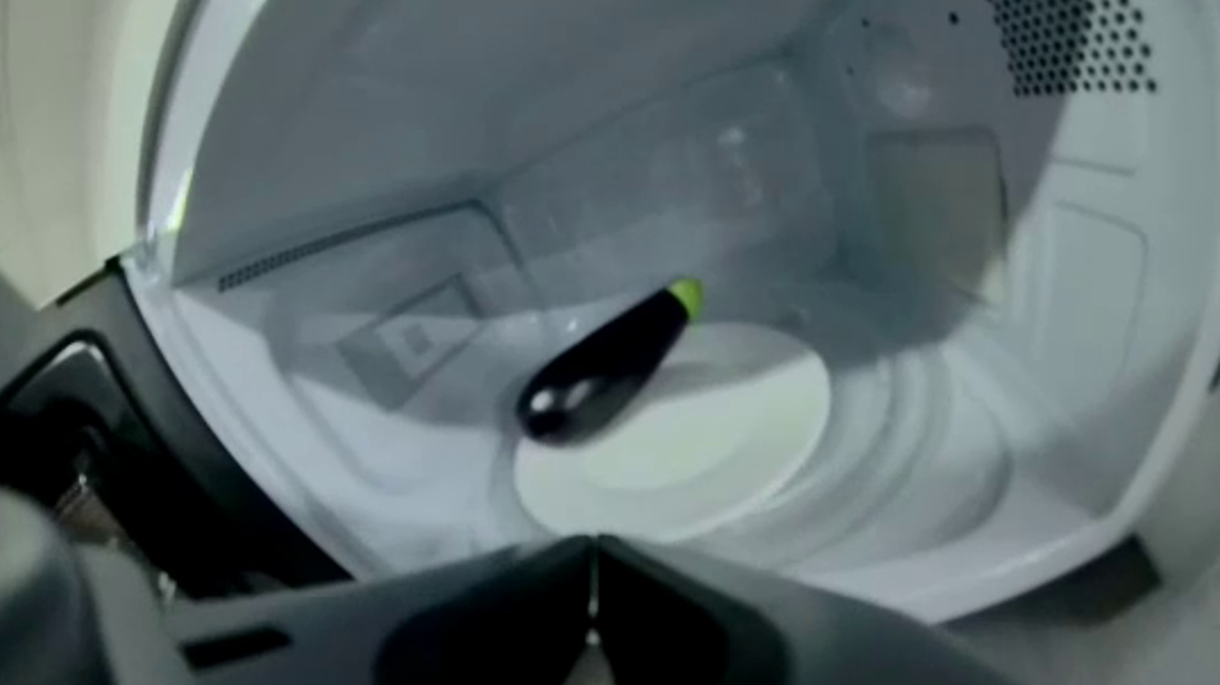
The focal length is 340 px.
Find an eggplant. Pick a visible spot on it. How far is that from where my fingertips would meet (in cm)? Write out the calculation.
Where the fingertips would meet: at (571, 534), depth ≈ 10.7 cm
Eggplant: at (592, 379), depth ≈ 17.0 cm
Forward = object depth − fingertip depth = 17.0 − 10.7 = 6.3 cm
Right of the fingertips ≈ 0.7 cm
Down from the fingertips ≈ -5.0 cm
Distance = √(forward² + right² + down²) = √(6.3² + 0.7² + (-5.0)²) = 8.1 cm
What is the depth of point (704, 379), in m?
0.172
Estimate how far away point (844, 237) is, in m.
0.211
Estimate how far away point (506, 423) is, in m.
0.243
